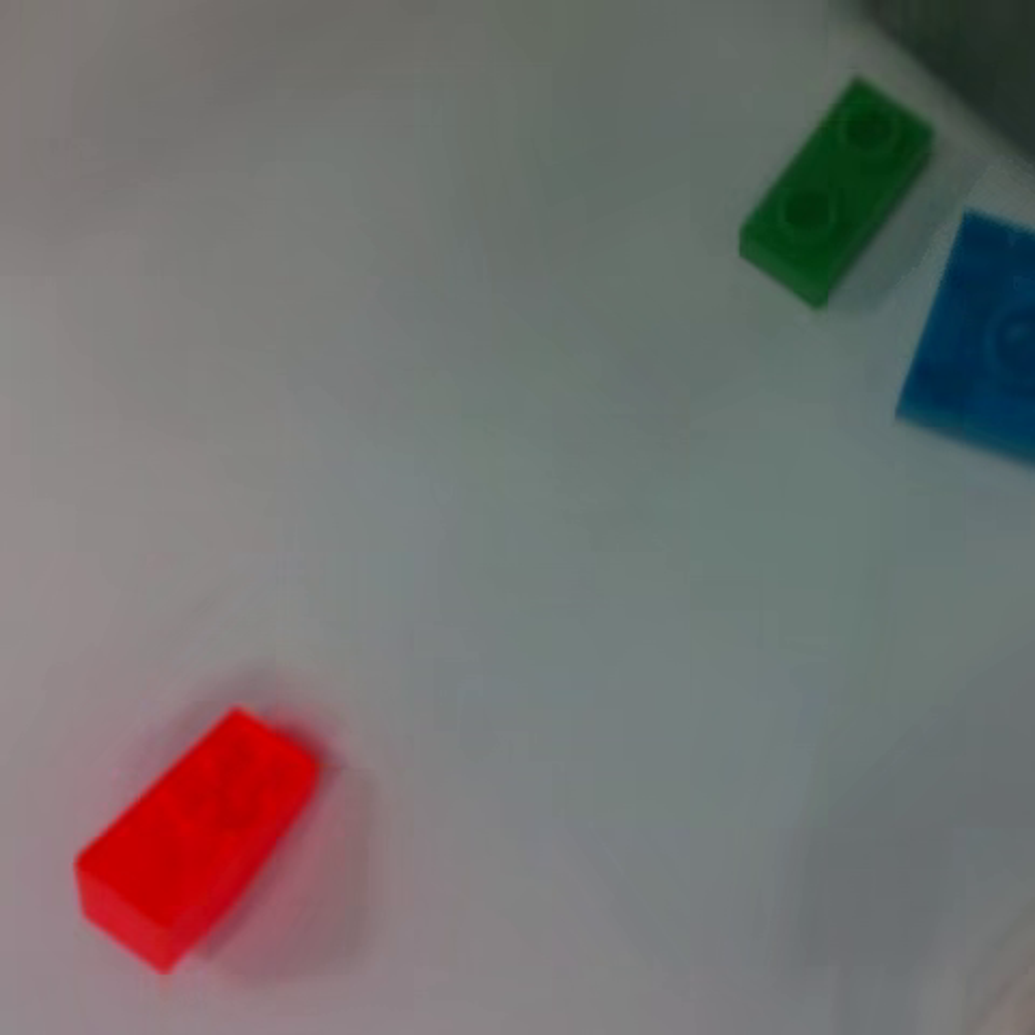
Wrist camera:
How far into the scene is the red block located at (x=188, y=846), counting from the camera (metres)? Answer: 0.183 metres
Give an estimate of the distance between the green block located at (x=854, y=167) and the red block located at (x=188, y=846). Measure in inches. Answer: 5.6 inches
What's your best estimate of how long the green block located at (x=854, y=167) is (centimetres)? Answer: 3.3 centimetres
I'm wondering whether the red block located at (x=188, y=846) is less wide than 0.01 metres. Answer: no
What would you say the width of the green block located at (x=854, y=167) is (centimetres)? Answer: 1.7 centimetres
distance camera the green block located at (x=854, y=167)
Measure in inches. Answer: 8.2 inches
